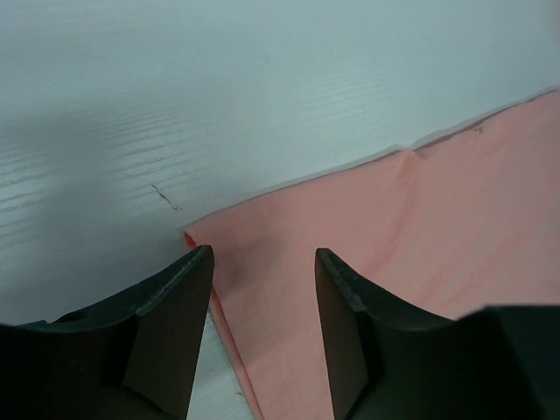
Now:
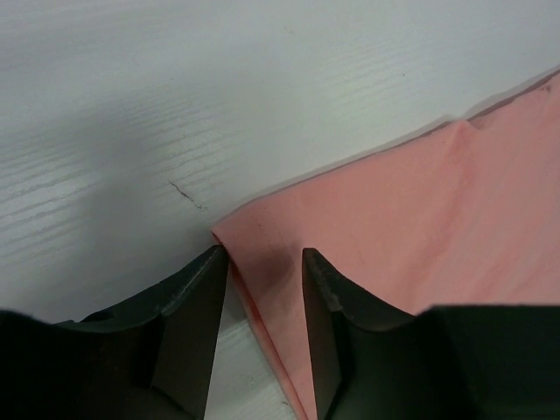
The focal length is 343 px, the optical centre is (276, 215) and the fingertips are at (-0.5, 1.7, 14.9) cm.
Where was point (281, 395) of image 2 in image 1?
[236, 385]
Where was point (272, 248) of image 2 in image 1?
[239, 251]
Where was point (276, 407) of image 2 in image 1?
[231, 398]
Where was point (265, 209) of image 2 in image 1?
[236, 215]
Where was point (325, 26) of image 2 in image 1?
[298, 59]
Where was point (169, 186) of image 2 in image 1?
[149, 187]
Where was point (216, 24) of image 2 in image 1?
[203, 49]
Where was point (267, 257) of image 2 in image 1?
[234, 259]
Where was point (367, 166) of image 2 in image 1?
[327, 183]
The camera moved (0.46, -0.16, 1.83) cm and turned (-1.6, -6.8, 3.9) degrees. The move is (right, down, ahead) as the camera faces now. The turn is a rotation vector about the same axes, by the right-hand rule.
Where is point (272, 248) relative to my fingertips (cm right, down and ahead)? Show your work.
Match in image 1: (239, 251)
Lens distortion: small
Corrected for the turn = (239, 251) rotated by (1.6, 6.8, -3.9) degrees = (282, 242)
Parallax in x = 282 − 272 = 10 px
Pixels from centre = 282 − 276 = 6 px
Depth = (focal length × move right − pixels from centre × move ahead) / parallax = (343 × 0.46 − 6 × 1.83) / 10 = (157.78 − 10.98) / 10 = 146.8 / 10 = 14.7 cm
Right of the camera = (x − centre x) × depth / focal length = (272 − 276) × 14.7 / 343 = -0.2 cm
Down from the camera = (y − centre y) × depth / focal length = (248 − 215) × 14.7 / 343 = 1.4 cm
Offset = (right, down, depth) − fingertips = (-0.2, 1.4, 14.7) − (-0.5, 1.7, 14.9) = (0.3, -0.3, -0.2) cm
Would closing now pinch that exact spot? yes
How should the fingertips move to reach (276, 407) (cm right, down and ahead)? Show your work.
Match in image 1: (231, 398)
Lens distortion: small
Corrected for the turn = (231, 398) rotated by (1.6, 6.8, -3.9) degrees = (284, 386)
Parallax in y = 386 − 407 = -21 px
Pixels from centre = 386 − 215 = 171 px
Depth = (focal length × move down − pixels from centre × move ahead) / parallax = (343 × (-0.16) − 171 × 1.83) / (-21) = (-54.88 − 312.93) / (-21) = -367.81 / (-21) = 17.5 cm
Right of the camera = (x − centre x) × depth / focal length = (276 − 276) × 17.5 / 343 = 0.0 cm
Down from the camera = (y − centre y) × depth / focal length = (407 − 215) × 17.5 / 343 = 9.8 cm
Offset = (right, down, depth) − fingertips = (0.0, 9.8, 17.5) − (-0.5, 1.7, 14.9) = (0.5, 8.1, 2.6) cm
Would closing now pinch that exact spot? no
